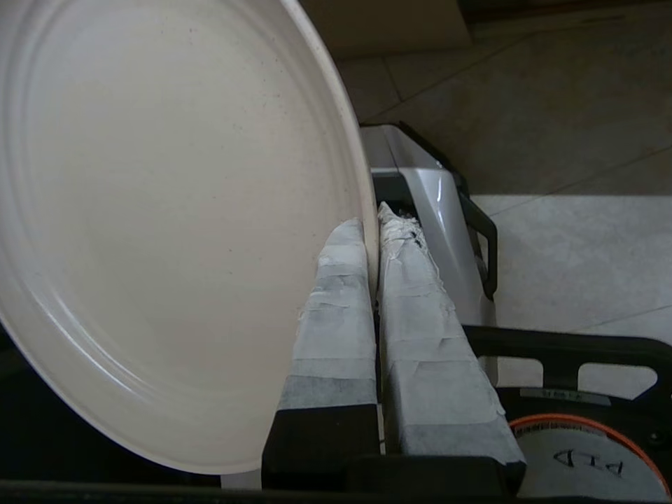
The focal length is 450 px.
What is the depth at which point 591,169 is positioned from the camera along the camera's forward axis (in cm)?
99.1

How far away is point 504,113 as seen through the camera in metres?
1.02

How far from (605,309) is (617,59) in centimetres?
56.0

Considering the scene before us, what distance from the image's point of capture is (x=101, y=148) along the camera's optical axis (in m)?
0.18

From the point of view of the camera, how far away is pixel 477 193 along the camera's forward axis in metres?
1.09

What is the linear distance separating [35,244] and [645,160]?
1110mm

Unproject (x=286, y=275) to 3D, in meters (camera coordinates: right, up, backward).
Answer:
(-0.019, -0.009, -0.171)

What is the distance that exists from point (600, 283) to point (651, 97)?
0.42 m

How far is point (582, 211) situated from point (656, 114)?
0.24m

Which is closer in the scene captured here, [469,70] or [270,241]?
[270,241]

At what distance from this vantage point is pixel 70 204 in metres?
0.20

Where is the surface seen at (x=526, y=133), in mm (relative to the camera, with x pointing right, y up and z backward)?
(433, 270, -1016)

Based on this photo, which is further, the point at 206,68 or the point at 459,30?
the point at 459,30

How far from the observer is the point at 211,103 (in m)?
0.16

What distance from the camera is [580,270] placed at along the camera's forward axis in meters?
1.06

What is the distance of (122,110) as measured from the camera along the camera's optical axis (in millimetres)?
177

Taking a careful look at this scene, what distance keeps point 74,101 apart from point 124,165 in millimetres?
32

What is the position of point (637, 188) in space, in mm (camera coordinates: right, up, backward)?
(659, 139, -970)

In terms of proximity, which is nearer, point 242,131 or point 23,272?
point 242,131

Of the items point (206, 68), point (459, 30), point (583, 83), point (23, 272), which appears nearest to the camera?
point (206, 68)

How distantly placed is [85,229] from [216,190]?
71mm

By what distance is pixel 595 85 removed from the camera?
940 mm

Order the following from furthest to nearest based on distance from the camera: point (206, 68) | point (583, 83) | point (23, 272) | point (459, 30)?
point (583, 83) → point (459, 30) → point (23, 272) → point (206, 68)
